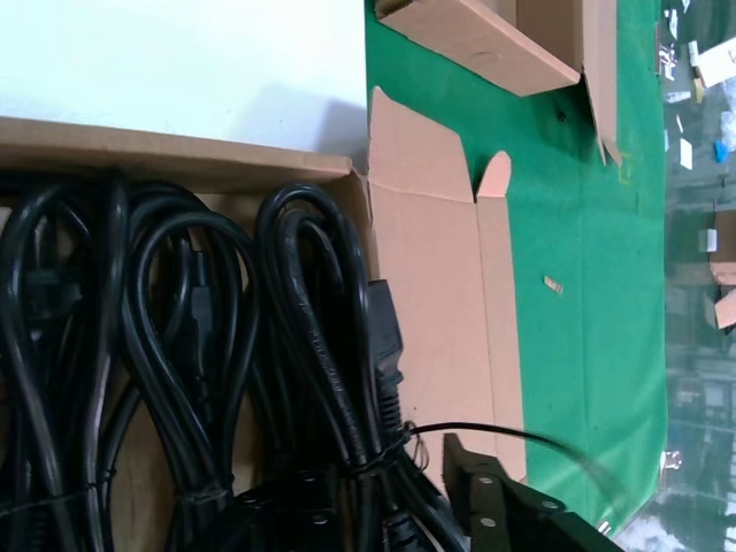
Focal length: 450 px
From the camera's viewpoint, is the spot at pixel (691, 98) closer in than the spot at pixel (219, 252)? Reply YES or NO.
NO
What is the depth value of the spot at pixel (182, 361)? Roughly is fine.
6in
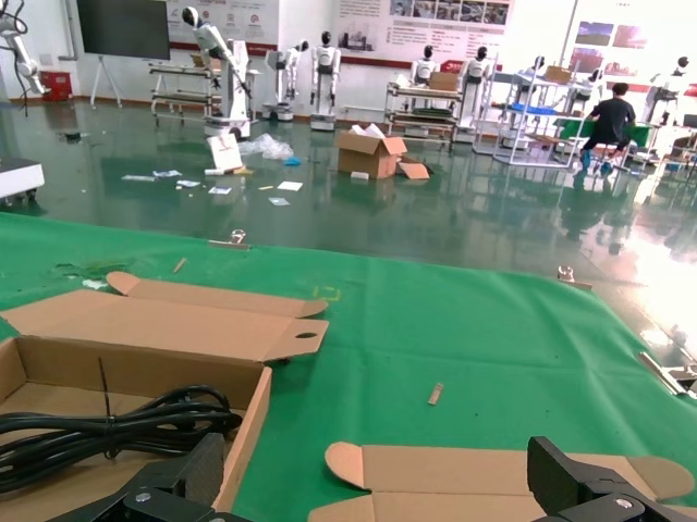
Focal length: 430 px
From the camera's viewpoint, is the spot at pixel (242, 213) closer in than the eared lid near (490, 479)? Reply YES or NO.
NO
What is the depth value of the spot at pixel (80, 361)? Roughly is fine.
15in
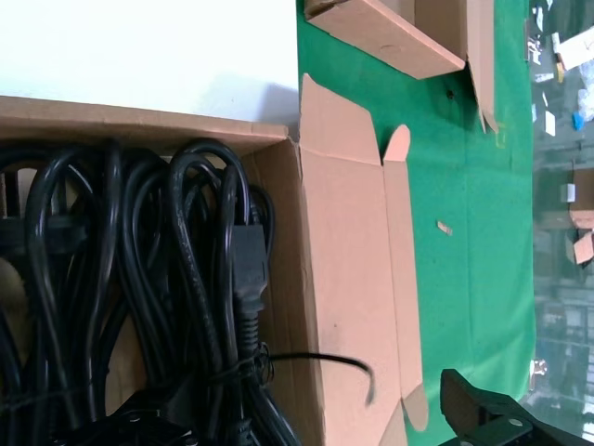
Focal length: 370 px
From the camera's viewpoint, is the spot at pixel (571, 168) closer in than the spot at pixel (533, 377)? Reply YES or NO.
NO
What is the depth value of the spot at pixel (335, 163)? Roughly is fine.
10in
